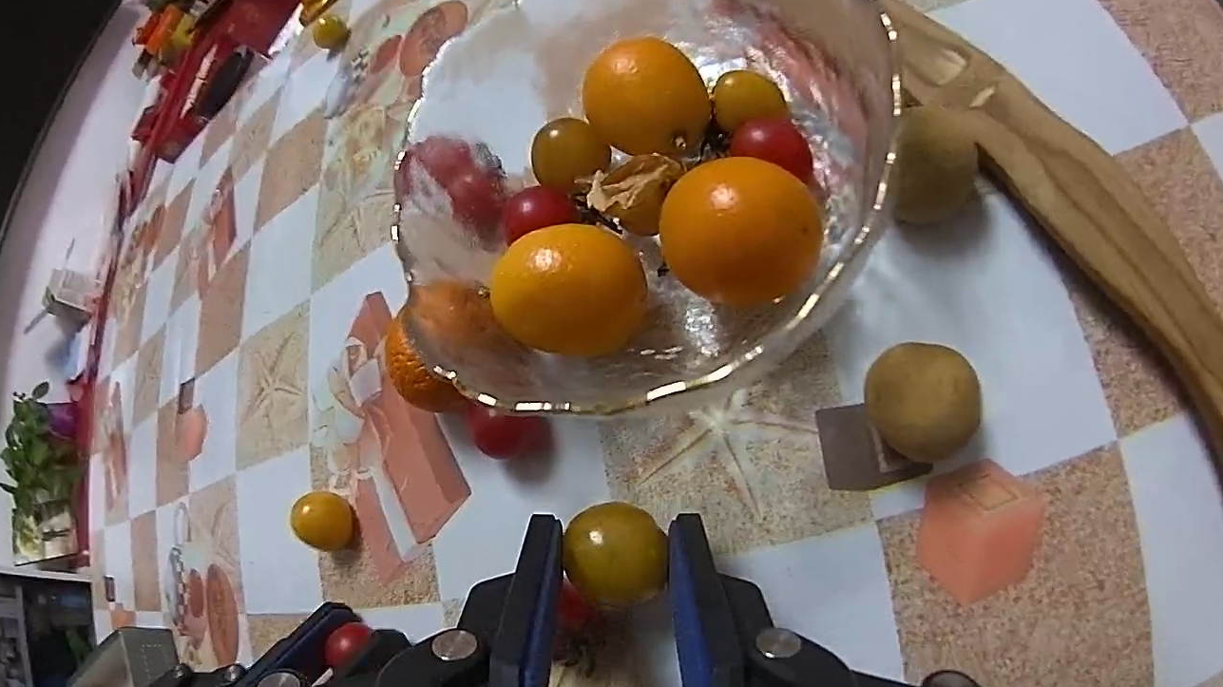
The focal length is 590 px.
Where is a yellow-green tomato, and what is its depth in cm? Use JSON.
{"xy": [616, 553], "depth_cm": 11.6}
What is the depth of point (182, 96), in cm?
150.0
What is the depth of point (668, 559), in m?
0.118
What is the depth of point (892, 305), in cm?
12.7
